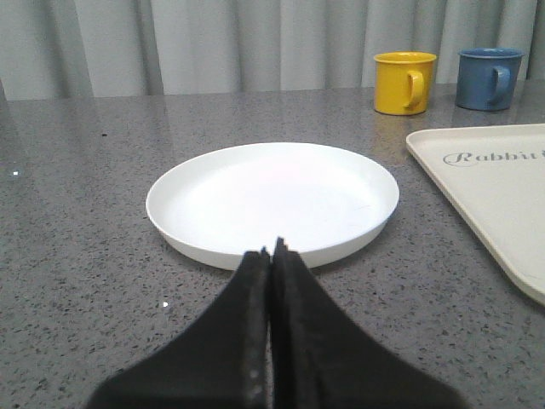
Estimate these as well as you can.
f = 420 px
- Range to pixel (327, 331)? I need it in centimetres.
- approximately 7.4 centimetres
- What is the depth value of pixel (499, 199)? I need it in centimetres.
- approximately 32.0 centimetres
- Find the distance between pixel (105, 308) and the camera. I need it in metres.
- approximately 0.231 metres
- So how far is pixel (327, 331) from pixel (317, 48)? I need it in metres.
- approximately 0.674 metres
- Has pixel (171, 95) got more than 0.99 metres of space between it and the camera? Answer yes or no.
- no
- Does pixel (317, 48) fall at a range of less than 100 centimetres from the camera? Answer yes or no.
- yes
